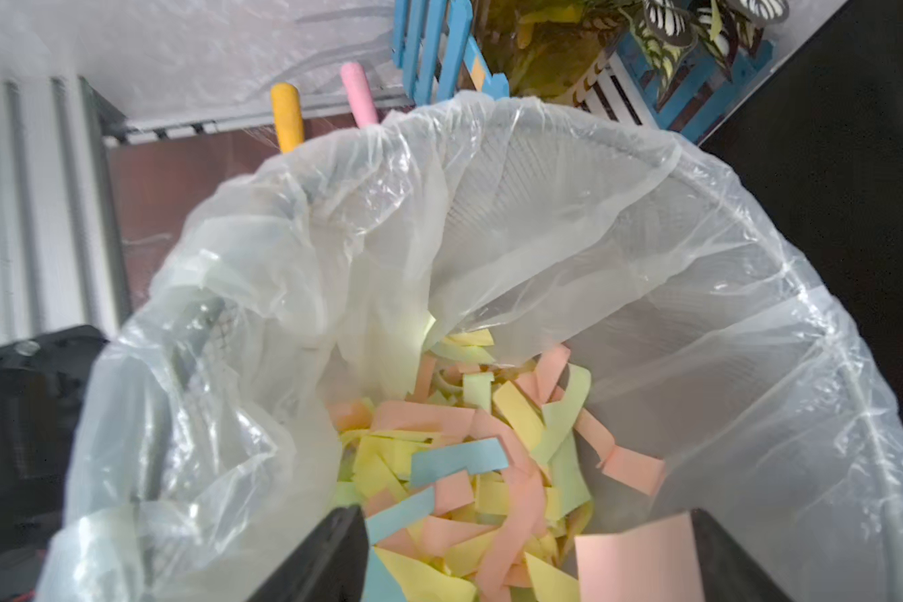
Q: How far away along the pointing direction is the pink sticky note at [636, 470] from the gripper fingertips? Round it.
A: Approximately 5 inches.
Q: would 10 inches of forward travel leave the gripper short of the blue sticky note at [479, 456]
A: No.
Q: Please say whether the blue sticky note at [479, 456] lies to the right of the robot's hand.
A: No.
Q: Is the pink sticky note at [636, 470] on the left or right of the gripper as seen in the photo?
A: Right.
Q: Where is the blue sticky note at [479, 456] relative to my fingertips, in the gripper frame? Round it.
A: Left 1 inch / down 6 inches / forward 6 inches.
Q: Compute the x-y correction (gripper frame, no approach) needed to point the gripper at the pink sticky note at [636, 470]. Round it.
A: The sideways and vertical offset from the gripper's axis to the pink sticky note at [636, 470] is 3 inches to the right and 6 inches down.
